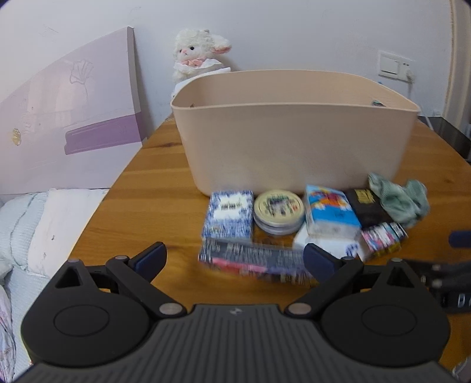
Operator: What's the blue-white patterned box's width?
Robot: approx. 4.6 cm
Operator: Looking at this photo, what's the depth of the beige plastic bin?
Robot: approx. 19.4 cm
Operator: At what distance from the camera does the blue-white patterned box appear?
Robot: approx. 21.4 cm
